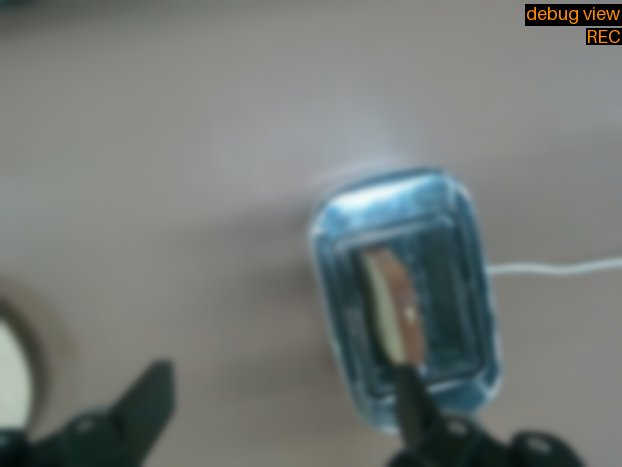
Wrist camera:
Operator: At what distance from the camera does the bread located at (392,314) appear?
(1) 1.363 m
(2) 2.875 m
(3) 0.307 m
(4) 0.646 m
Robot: 3
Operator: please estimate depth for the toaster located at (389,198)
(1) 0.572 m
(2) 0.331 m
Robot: 2
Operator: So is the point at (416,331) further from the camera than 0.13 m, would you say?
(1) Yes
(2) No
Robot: 1
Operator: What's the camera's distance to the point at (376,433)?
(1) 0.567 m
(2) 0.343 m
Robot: 1
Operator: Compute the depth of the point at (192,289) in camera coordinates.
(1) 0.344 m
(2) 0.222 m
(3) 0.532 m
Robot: 3
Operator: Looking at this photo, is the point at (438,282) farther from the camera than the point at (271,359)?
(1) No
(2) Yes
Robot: 1
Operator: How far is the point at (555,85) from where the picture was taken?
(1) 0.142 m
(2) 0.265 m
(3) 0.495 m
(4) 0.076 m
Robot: 3
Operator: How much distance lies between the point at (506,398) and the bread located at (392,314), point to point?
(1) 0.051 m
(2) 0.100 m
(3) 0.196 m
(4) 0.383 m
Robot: 4
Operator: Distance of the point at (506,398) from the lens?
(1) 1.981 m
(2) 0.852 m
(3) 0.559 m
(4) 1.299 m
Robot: 3
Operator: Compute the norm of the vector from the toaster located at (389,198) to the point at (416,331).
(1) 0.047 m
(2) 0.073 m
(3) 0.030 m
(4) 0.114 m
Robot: 4
